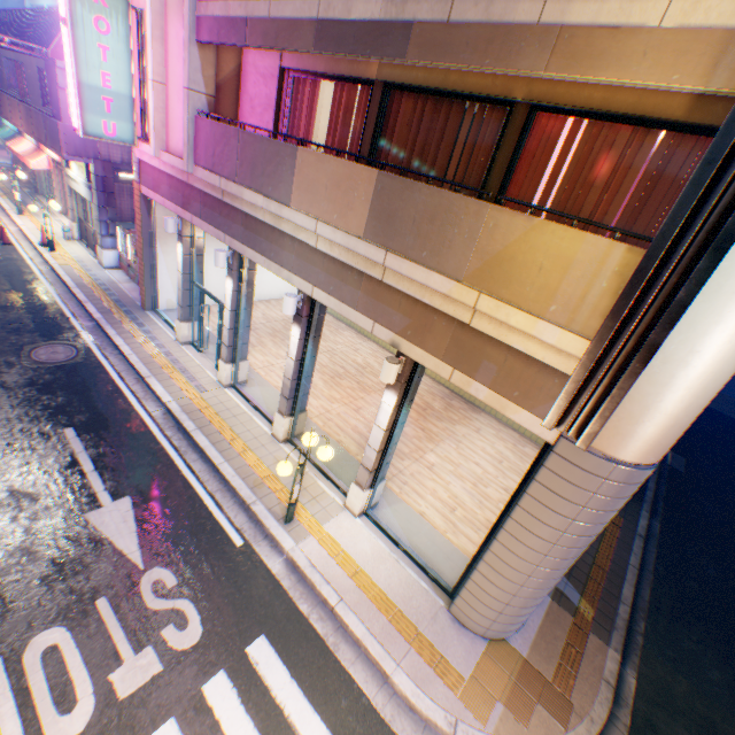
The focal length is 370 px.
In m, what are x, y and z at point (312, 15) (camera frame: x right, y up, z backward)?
(-0.88, 5.69, -5.95)

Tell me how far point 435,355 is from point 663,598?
28.8ft

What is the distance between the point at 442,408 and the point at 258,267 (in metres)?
10.4

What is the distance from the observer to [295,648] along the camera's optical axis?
614 cm

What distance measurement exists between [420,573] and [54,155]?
24406 mm

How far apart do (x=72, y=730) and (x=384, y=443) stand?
5.91m

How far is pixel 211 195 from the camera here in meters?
9.43

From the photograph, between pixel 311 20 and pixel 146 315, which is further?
pixel 146 315

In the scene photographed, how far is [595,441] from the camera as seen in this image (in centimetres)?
472

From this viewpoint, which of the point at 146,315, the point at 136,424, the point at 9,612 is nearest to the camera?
the point at 9,612

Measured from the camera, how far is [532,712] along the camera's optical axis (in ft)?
19.7

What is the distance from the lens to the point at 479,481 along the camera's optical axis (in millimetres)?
10508

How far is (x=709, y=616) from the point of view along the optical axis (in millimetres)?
8742

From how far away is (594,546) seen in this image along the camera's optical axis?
947 centimetres

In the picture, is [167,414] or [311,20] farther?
[167,414]

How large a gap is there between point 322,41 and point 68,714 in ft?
34.3

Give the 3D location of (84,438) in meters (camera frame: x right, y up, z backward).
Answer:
(-6.70, -1.67, -8.70)

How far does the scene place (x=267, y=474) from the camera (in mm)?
8828

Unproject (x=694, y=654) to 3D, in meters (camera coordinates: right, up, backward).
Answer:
(6.95, -6.10, -7.82)

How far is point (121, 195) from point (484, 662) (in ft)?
65.5

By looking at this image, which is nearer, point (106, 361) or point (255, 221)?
point (255, 221)

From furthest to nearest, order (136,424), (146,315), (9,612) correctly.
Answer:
(146,315) → (136,424) → (9,612)

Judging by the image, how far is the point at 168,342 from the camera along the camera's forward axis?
1265cm
